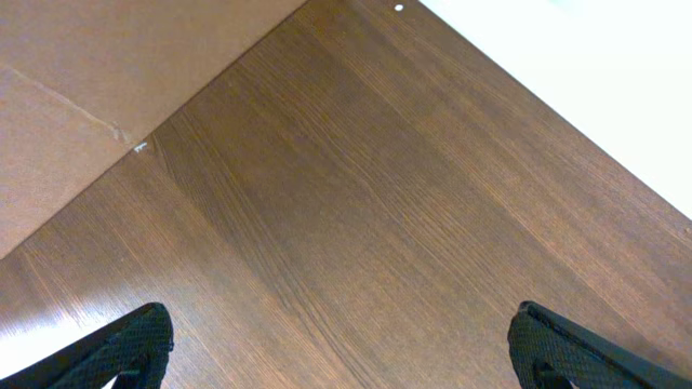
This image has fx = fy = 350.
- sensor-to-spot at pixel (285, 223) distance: 0.44 m.
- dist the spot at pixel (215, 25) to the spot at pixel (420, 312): 0.45 m.
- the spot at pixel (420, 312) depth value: 0.41 m.
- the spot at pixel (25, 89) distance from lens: 0.36 m.
